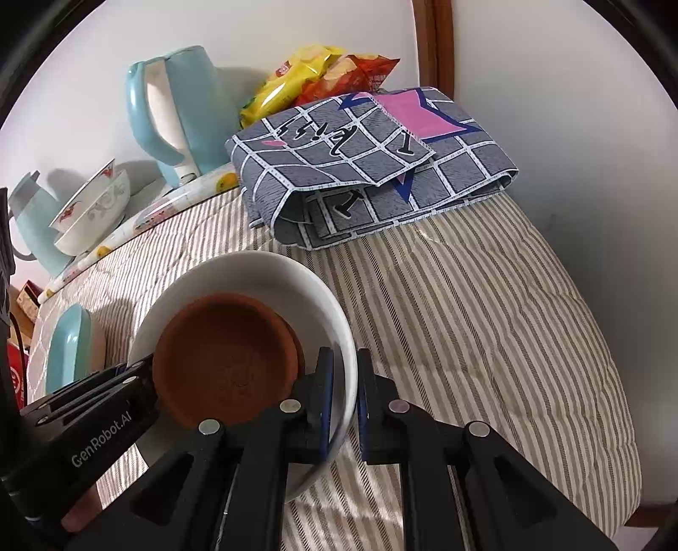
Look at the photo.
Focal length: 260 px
How far away does the spot at x=375, y=220 sit from the point where this was shot, in mm? Tell me briefly.
Answer: About 221 millimeters from the camera.
In this picture, how far from the camera is the spot at x=324, y=175, in mm? Answer in a sentence.
Answer: It's roughly 188 millimeters from the lens.
Estimate, in the real 3D scene, the distance from the spot at x=455, y=280 to the spot at x=429, y=330. Use mm. Answer in a sentence.
Answer: I get 47 millimeters.
please estimate depth for the spot at x=551, y=273
Use mm. Answer in a sentence.
Answer: That's 174 millimeters.
